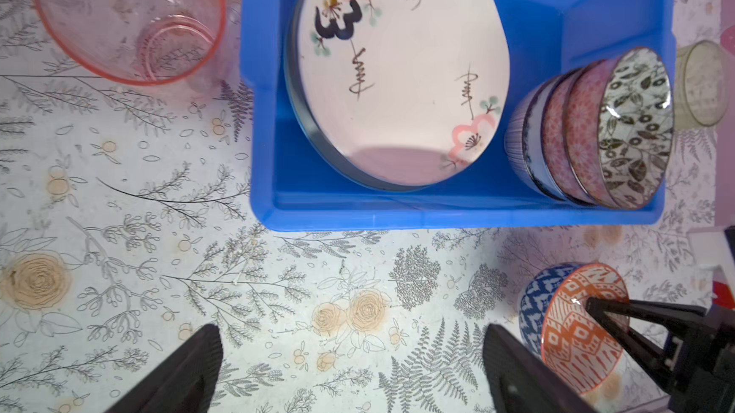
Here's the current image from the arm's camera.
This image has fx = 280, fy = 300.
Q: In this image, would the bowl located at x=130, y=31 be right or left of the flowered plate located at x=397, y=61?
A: left
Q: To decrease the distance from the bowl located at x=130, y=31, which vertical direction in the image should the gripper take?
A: up
